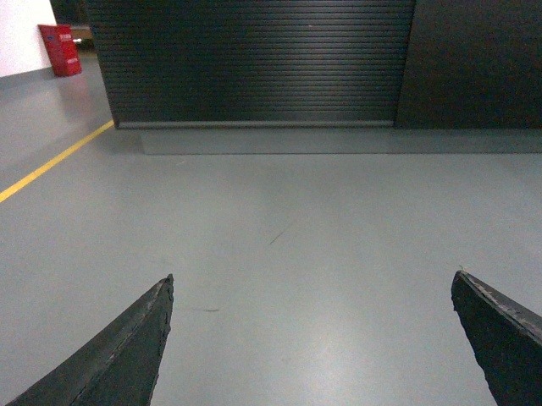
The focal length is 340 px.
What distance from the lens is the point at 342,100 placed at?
1.497 meters

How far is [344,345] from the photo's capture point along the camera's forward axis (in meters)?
0.784

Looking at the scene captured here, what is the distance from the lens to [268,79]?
1.450 metres

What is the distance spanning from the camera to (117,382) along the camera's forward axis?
0.071 m

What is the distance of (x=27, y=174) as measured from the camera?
1.610 metres

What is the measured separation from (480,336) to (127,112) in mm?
1673

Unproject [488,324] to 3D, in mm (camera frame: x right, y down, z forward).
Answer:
(50, 27, 80)

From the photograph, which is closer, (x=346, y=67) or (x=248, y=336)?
(x=248, y=336)

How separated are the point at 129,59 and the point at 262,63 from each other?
560 mm

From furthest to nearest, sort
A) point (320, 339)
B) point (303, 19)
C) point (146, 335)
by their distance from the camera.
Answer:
point (303, 19) > point (320, 339) > point (146, 335)

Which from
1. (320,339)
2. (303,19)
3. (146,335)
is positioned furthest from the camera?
(303,19)

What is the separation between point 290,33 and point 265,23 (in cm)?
10.5

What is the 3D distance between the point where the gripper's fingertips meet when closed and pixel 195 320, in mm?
816

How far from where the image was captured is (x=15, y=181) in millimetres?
1558

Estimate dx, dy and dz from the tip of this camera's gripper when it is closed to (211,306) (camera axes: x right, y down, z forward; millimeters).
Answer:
(-183, 230, 784)

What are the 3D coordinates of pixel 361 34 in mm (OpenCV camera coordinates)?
(338, -715, 1368)

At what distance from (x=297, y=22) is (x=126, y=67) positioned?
2.416 ft

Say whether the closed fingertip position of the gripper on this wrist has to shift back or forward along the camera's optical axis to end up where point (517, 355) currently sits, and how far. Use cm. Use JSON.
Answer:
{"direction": "back", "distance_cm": 2.8}

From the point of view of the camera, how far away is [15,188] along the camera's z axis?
1.496 metres

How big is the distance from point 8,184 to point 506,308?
1.930 meters

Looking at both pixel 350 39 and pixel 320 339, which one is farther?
pixel 350 39

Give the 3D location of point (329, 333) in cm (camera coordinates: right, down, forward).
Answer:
(12.5, 29.7, 81.2)

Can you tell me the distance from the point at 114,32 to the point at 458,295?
1.632 meters

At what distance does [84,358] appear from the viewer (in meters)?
0.070

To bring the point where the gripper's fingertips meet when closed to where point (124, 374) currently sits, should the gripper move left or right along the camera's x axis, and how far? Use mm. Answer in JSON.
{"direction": "left", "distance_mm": 42}

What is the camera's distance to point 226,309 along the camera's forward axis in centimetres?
87.7
